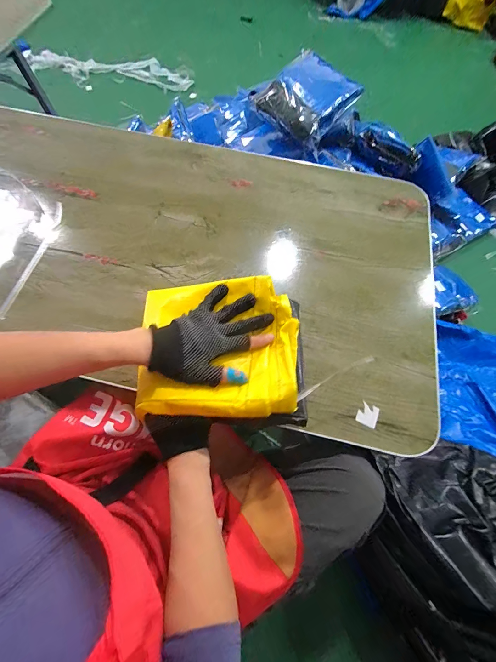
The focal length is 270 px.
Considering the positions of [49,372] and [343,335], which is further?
[343,335]

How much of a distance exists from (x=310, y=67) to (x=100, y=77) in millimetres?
1346

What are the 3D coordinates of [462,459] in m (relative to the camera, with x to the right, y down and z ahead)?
(0.503, 0.300, 0.643)

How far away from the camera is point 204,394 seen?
0.338m

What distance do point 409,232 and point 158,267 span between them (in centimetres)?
52.1

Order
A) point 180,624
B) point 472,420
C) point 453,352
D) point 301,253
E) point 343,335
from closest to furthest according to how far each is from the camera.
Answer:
point 180,624, point 343,335, point 301,253, point 472,420, point 453,352

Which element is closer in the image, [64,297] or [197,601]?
[197,601]

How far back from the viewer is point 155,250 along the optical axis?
54.7 centimetres

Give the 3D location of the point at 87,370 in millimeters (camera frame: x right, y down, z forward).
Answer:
(-190, 47, 325)

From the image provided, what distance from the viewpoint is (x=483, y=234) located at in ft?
3.810

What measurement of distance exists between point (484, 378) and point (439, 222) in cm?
62.1

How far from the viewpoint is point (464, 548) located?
0.537 meters

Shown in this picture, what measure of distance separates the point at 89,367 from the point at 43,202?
1.484 feet

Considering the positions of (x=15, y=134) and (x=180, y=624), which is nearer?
(x=180, y=624)

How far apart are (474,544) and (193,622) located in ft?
1.924

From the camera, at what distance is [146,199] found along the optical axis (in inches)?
23.43

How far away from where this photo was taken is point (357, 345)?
0.470 m

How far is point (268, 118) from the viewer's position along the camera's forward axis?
2.583 feet

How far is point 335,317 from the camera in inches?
19.48

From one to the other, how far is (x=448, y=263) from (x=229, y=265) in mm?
1179

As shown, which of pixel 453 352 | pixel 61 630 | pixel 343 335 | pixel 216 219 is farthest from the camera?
pixel 453 352

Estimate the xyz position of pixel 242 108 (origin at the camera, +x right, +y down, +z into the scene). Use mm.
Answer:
(-18, -745, 922)

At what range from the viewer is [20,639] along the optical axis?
0.500 feet
